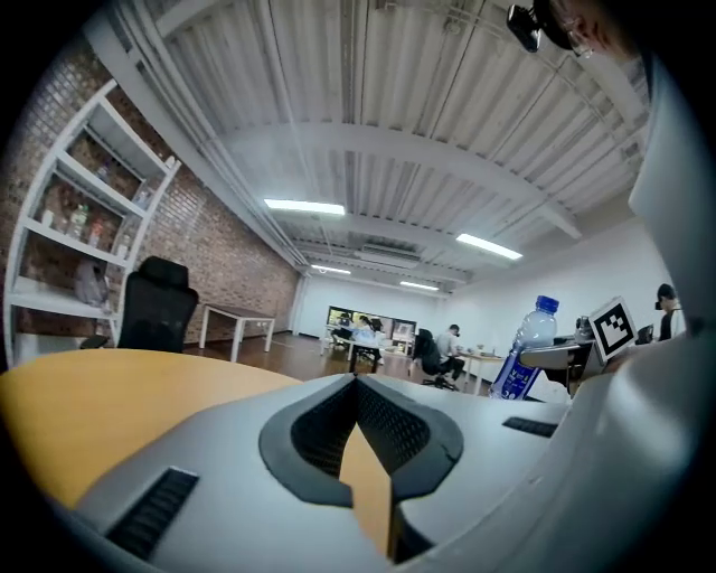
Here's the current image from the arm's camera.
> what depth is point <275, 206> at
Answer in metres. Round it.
2.08 m
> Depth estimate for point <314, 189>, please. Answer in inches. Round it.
95 in
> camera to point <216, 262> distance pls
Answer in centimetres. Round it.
220 cm
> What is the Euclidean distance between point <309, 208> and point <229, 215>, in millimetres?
1484 mm
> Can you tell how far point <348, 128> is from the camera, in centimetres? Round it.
131 cm
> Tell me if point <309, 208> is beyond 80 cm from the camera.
yes
